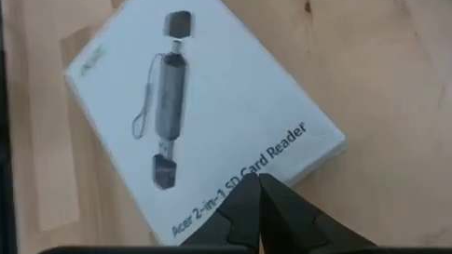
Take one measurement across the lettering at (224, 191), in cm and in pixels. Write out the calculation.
Actual span: about 6.8 cm
Edge pixels: (173, 235), (304, 124)
Span in the image = sqrt((304 - 173)^2 + (235 - 124)^2) = 172 px
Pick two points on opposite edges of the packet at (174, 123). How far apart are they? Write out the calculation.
Actual span: about 8.3 cm
Edge pixels: (120, 173), (261, 45)
Span in the image = sqrt((261 - 120)^2 + (173 - 45)^2) = 190 px
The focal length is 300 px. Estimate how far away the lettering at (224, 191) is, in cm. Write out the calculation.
Depth = focal length * actual span / span in the image = 300 * 6.8 / 172 = 11.9 cm
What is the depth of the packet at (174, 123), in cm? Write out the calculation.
Depth = focal length * actual span / span in the image = 300 * 8.3 / 190 = 13.1 cm
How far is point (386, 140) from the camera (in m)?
0.108
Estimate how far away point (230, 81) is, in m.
0.120
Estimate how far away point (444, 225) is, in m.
0.098
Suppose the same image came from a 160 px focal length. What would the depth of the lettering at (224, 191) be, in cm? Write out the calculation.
Depth = focal length * actual span / span in the image = 160 * 6.8 / 172 = 6.3 cm
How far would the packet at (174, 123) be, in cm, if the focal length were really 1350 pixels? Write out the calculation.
Depth = focal length * actual span / span in the image = 1350 * 8.3 / 190 = 59.0 cm
